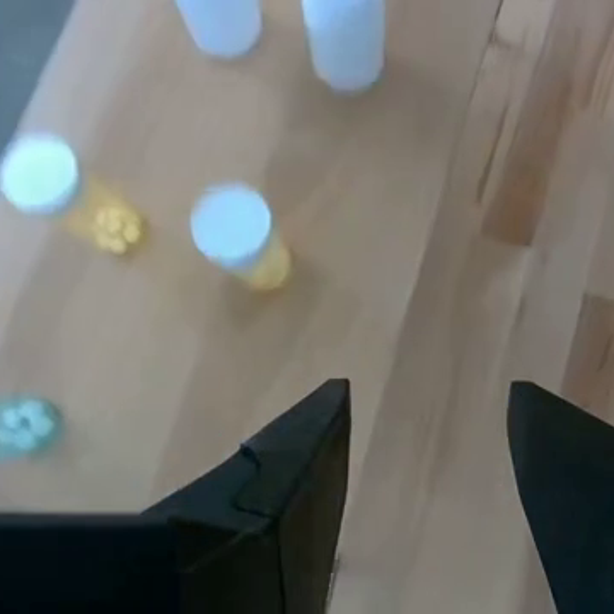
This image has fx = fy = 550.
Relative to the yellow bottle at (x=46, y=188), is a leftward gripper move in the camera view a move away from or toward it?
a) toward
b) away from
a) toward
If the white bottle at (x=357, y=34) were nudged slightly leftward in the image, would it get farther sideways from the yellow bottle at (x=46, y=188)?
a) yes
b) no
b) no
